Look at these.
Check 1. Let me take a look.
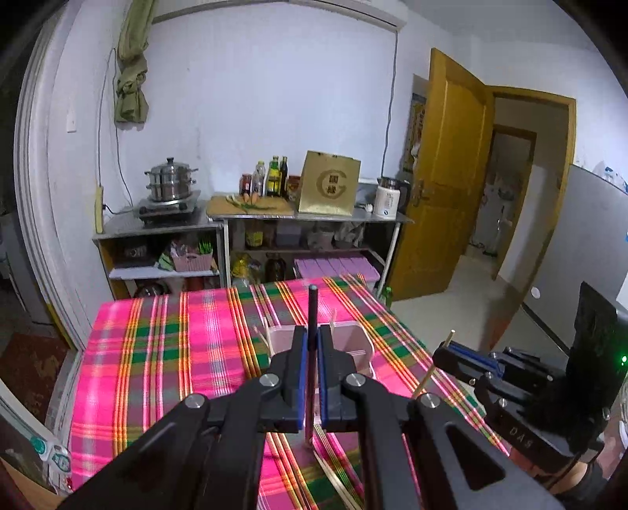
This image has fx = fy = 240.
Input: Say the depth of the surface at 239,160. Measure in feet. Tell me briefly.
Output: Estimated at 4.5 feet.
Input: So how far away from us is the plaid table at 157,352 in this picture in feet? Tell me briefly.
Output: The plaid table at 157,352 sits about 1.3 feet away.
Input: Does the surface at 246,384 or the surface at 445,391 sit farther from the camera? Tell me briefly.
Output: The surface at 445,391 lies farther out.
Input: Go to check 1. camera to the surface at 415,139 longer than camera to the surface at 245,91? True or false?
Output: true
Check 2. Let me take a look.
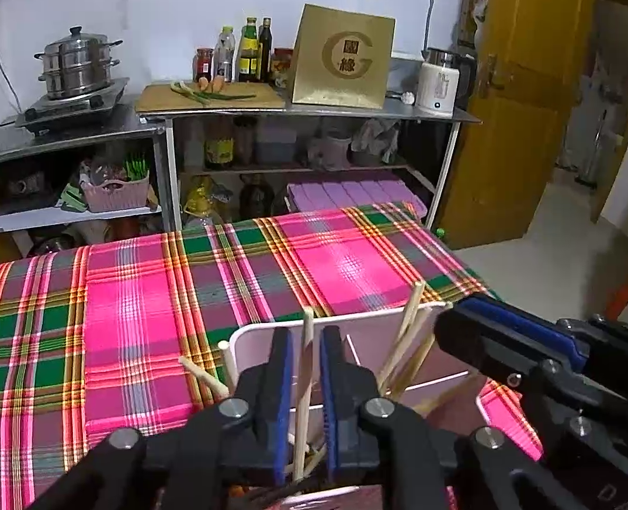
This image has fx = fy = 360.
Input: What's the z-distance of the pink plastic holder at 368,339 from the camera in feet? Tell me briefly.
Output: 0.7 feet, roughly.
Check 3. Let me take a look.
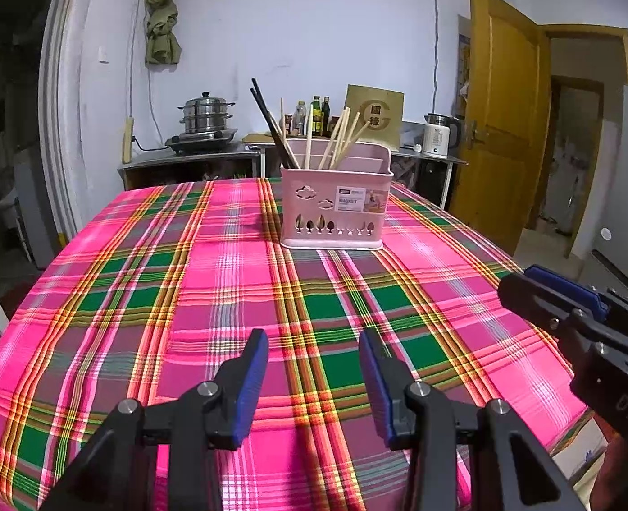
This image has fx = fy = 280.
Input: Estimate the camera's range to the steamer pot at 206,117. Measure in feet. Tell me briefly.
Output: Estimated at 3.9 feet.
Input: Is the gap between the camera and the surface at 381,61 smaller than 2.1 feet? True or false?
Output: false
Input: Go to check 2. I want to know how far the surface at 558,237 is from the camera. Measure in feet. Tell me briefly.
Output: It's about 6.7 feet away.
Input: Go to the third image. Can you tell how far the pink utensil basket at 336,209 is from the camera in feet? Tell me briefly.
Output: Roughly 1.2 feet.
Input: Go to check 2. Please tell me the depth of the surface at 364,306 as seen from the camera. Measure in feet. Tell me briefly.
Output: Depth: 1.4 feet.
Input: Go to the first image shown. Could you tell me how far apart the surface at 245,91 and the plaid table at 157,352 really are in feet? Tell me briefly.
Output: approx 4.8 feet
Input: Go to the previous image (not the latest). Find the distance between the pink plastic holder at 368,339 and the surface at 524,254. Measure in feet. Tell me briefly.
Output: I'd say 6.5 feet.
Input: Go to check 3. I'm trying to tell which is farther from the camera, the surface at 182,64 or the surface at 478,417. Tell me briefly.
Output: The surface at 182,64 is further away.
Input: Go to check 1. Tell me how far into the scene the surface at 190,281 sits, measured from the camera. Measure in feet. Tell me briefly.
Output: Roughly 4.4 feet from the viewpoint.
